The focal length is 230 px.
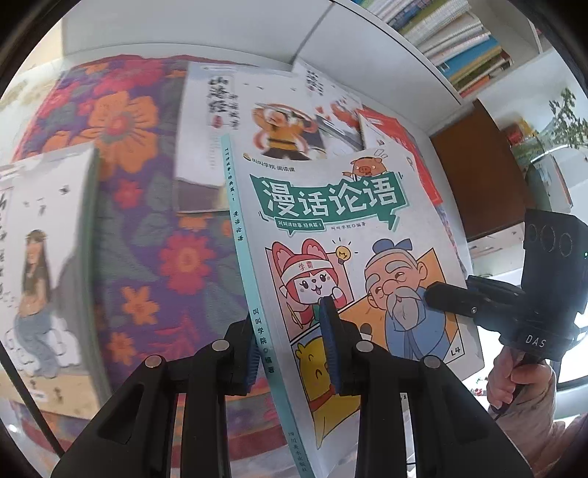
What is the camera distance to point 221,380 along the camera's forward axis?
64 millimetres

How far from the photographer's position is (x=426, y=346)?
12.4 centimetres

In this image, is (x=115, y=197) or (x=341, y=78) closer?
(x=115, y=197)

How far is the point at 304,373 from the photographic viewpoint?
0.101 m

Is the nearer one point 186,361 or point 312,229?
point 186,361

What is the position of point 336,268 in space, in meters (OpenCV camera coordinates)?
(0.030, 0.015, 0.143)

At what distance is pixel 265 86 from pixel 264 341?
293 millimetres

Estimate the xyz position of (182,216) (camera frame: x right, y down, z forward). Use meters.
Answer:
(-0.092, -0.024, 0.176)

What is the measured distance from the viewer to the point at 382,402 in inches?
1.96

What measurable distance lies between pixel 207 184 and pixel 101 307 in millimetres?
142

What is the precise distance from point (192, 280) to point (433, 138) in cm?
78.0

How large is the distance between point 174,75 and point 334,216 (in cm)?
28.0

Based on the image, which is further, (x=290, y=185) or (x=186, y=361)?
(x=290, y=185)

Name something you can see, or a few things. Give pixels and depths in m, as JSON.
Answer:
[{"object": "teal-spined comic book", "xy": [330, 257], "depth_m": 0.144}, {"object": "white warrior-cover book", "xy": [254, 125], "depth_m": 0.220}, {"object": "red book", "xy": [420, 163], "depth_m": 0.419}, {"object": "floral cloth", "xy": [154, 235], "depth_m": 0.160}]

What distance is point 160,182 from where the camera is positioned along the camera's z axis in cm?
17.2

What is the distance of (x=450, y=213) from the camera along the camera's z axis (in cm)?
47.0

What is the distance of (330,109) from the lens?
307 mm

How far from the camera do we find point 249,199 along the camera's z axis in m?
0.131
